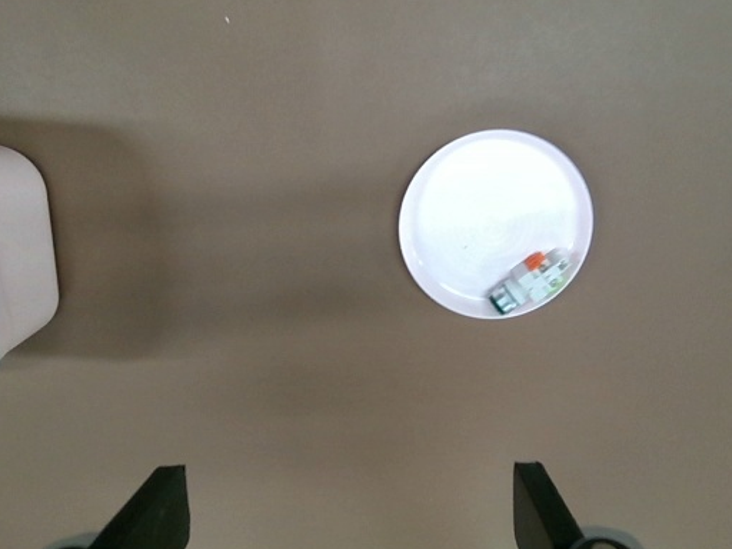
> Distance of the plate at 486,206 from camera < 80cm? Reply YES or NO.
YES
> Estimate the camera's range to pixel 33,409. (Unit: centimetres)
roughly 65.2cm
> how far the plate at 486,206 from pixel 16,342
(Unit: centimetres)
roughly 47.3cm
